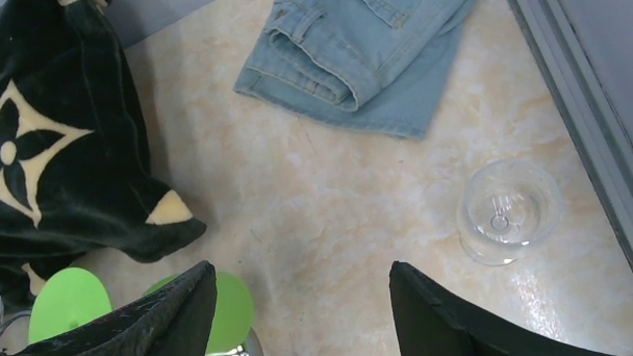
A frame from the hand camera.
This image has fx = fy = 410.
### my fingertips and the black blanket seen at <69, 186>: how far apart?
The black blanket seen at <69, 186> is 372 mm away.

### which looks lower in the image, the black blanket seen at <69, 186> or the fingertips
In the image, the fingertips appear lower than the black blanket seen at <69, 186>.

